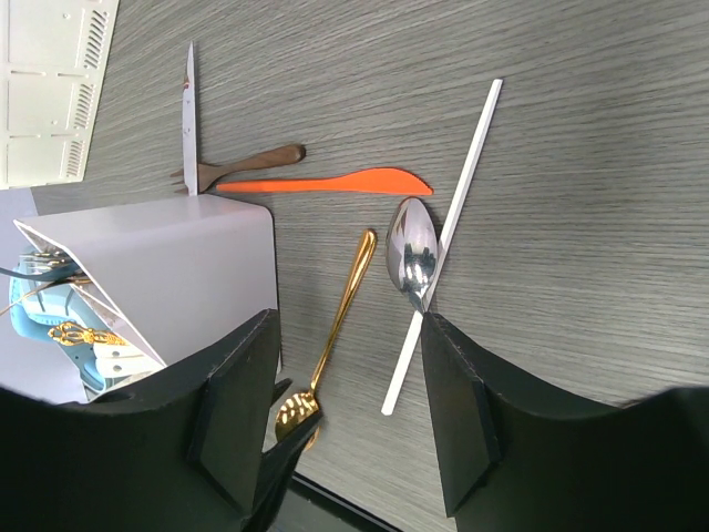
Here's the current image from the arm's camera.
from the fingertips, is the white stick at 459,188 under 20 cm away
Yes.
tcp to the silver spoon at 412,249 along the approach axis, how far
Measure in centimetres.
7.5 cm.
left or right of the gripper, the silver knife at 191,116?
Left.
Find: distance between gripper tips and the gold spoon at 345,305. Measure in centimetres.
14.0 cm.
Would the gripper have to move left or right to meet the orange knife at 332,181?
Left.
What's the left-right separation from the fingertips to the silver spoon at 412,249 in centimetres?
3.3 cm to the right.
